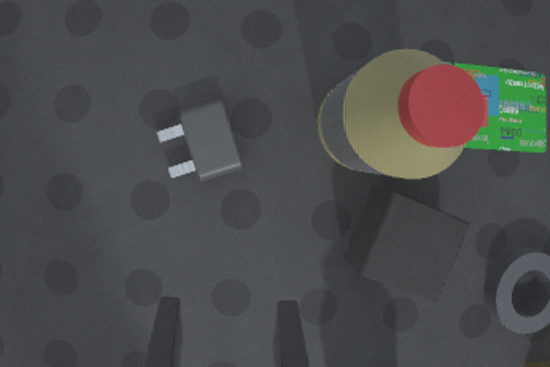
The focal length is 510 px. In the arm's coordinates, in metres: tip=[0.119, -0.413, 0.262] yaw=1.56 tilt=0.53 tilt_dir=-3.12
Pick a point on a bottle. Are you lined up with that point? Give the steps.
Bottle: at (401, 115)
Going straight down, the gripper lands at: (237, 227)
Offset right in the picture ≈ 0.059 m
Offset up in the picture ≈ 0.062 m
Picture right, in the arm's axes = (cos(yaw), sin(yaw)) = (cos(1.56), sin(1.56)) = (0.011, 1.000)
Picture up, in the arm's axes = (-sin(yaw), cos(yaw)) = (-1.000, 0.011)
Move = offset right * picture right + offset up * picture up = 0.059 * (0.011, 1.000) + 0.062 * (-1.000, 0.011) = (-0.061, 0.060) m
Goal = tip + move = (0.119, -0.413) + (-0.061, 0.060) = (0.058, -0.353) m
Length of the move = sqrt((-0.061)^2 + 0.060^2) = 0.086 m
Lined up (within 0.02 m)? 0.086 >= 0.02, so no
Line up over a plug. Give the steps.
Plug: at (205, 142)
Going straight down, the gripper lands at: (237, 227)
Offset right in the picture ≈ -0.019 m
Offset up in the picture ≈ 0.050 m
Picture right, in the arm's axes = (cos(yaw), sin(yaw)) = (cos(1.56), sin(1.56)) = (0.011, 1.000)
Picture up, in the arm's axes = (-sin(yaw), cos(yaw)) = (-1.000, 0.011)
Move = offset right * picture right + offset up * picture up = -0.019 * (0.011, 1.000) + 0.050 * (-1.000, 0.011) = (-0.050, -0.018) m
Goal = tip + move = (0.119, -0.413) + (-0.050, -0.018) = (0.069, -0.431) m
Length of the move = sqrt((-0.050)^2 + (-0.018)^2) = 0.053 m
Lined up to begin with (within 0.02 m)? 0.053 >= 0.02, so no
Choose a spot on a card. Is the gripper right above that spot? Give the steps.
Card: at (509, 108)
Going straight down, the gripper lands at: (237, 227)
Offset right in the picture ≈ 0.173 m
Offset up in the picture ≈ 0.086 m
Picture right, in the arm's axes = (cos(yaw), sin(yaw)) = (cos(1.56), sin(1.56)) = (0.011, 1.000)
Picture up, in the arm's axes = (-sin(yaw), cos(yaw)) = (-1.000, 0.011)
Move = offset right * picture right + offset up * picture up = 0.173 * (0.011, 1.000) + 0.086 * (-1.000, 0.011) = (-0.084, 0.174) m
Goal = tip + move = (0.119, -0.413) + (-0.084, 0.174) = (0.035, -0.239) m
Length of the move = sqrt((-0.084)^2 + 0.174^2) = 0.193 m
Lined up (within 0.02 m)? 0.193 >= 0.02, so no
